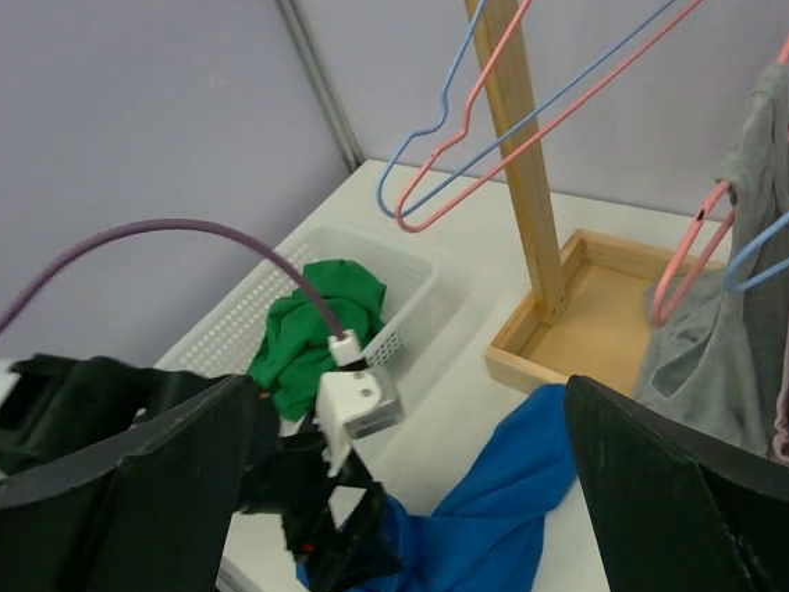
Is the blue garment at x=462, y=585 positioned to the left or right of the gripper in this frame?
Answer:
right
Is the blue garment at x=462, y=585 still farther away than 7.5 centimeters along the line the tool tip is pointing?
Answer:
No.
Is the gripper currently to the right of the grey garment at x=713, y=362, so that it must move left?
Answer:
No.
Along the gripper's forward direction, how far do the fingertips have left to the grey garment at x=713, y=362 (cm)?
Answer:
13.3
